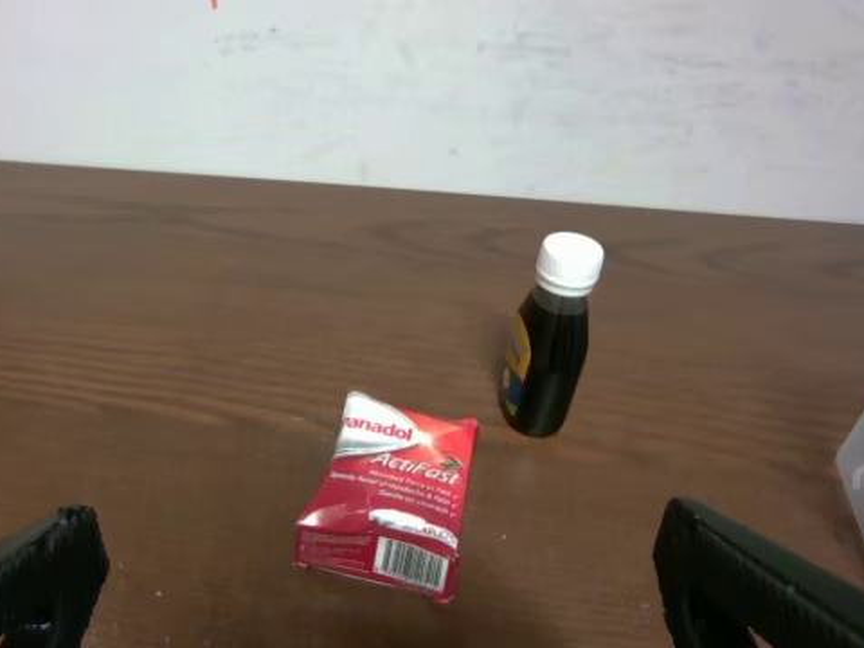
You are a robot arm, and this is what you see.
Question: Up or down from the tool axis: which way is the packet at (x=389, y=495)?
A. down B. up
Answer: A

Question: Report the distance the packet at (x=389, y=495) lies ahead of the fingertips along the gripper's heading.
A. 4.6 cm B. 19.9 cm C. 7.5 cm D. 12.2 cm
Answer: D

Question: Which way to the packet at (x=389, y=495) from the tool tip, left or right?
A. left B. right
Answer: B

